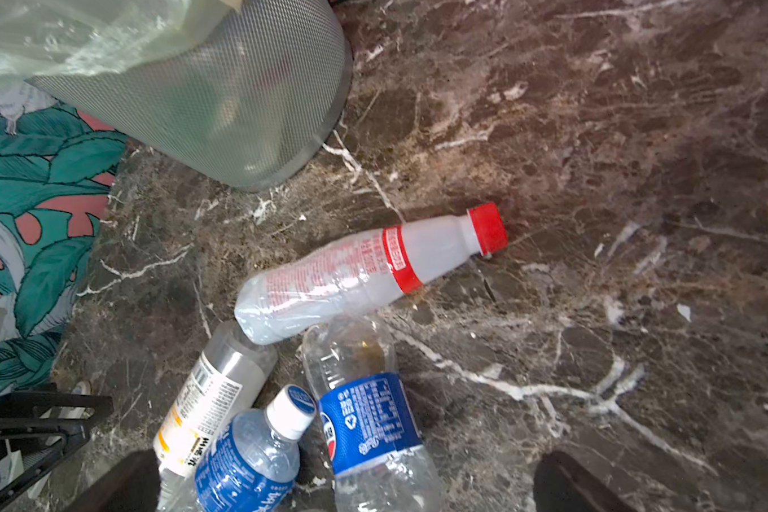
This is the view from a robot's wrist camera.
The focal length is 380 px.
In this image, the closer of the bin located at (217, 80) and the blue-labelled bottle located at (369, 433) to the gripper's fingertips is the blue-labelled bottle.
The answer for where the blue-labelled bottle located at (369, 433) is vertically in the image relative to the red-capped bottle located at (364, 267) is down.
The red-capped bottle located at (364, 267) sits, compared with the bin located at (217, 80), to the right in the photo.
